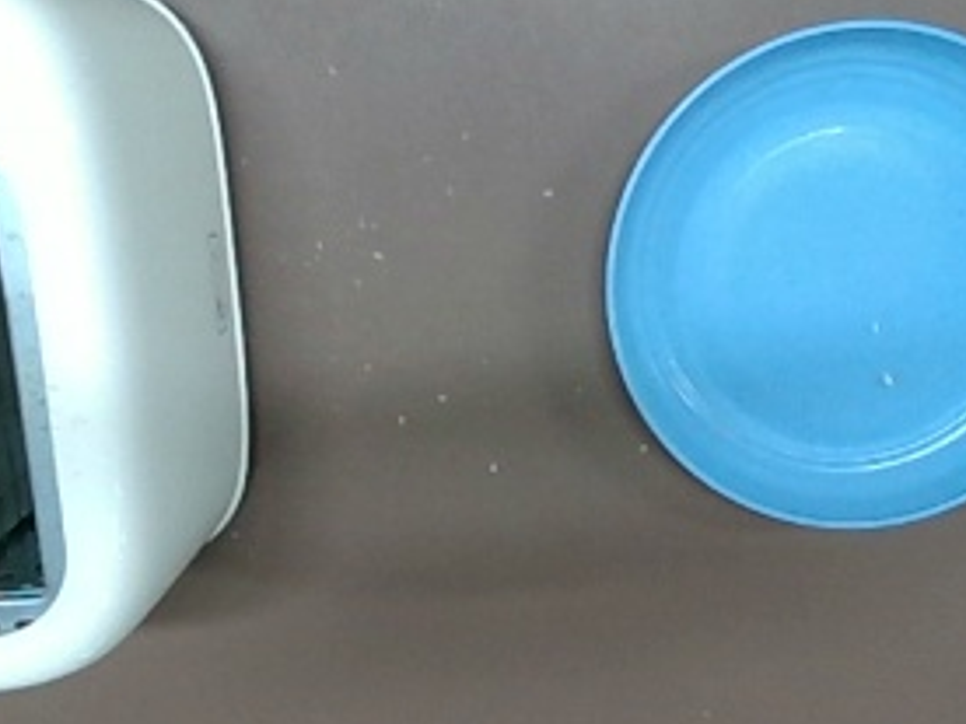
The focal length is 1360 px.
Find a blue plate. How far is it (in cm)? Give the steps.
Position in the image: (866, 239)
Opposite edges: (861, 22), (861, 526)
Apparent span = 526 − 22 = 504 px
Real span ≈ 19.9 cm
Depth = focal length × real span / apparent span = 1360 × 19.9 / 504 = 53.7 cm
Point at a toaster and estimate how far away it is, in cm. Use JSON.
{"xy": [1, 120], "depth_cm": 38.0}
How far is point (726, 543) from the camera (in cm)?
57.4
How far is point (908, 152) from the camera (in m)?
0.532
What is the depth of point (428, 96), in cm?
53.7
